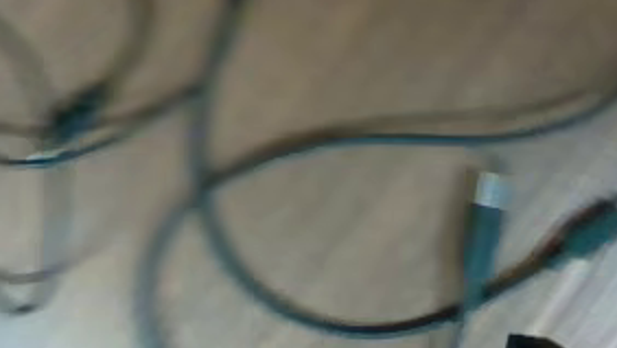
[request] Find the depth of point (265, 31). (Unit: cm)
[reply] 27.4
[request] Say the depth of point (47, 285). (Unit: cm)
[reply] 28.0
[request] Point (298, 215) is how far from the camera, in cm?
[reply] 27.9
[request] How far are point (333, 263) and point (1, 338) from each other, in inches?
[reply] 5.4
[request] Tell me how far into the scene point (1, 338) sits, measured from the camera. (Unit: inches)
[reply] 11.1
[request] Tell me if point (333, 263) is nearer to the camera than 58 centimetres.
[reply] Yep.
